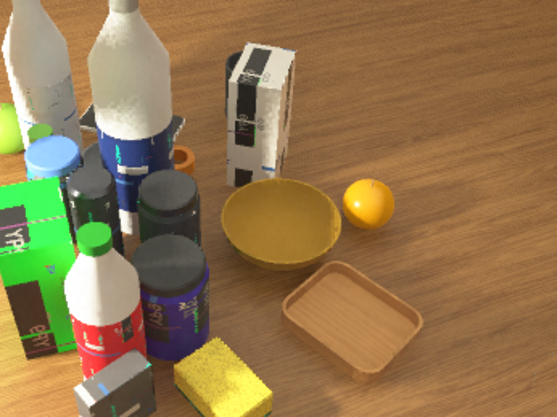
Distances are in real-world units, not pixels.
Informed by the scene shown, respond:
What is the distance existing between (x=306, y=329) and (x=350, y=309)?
71 millimetres

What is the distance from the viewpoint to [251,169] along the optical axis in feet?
3.178

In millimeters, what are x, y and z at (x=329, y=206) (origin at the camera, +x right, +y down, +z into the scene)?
(64, -2, 927)

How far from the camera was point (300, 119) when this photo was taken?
3.652 ft

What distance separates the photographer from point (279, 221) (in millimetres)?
950

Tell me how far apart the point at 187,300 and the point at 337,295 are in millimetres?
217

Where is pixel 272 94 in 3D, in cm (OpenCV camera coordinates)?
(-0.7, -13.7, 87.8)

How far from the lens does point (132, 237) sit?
3.015 ft

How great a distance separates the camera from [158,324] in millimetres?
742

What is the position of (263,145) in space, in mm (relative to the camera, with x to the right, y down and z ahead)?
(-20, -80, 936)

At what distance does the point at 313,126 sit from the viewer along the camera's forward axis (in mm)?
1104

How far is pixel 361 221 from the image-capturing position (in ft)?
3.034

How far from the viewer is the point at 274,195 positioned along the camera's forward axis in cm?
95.5

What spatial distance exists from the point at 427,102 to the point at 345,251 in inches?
14.18

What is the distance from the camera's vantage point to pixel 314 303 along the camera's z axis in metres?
0.859
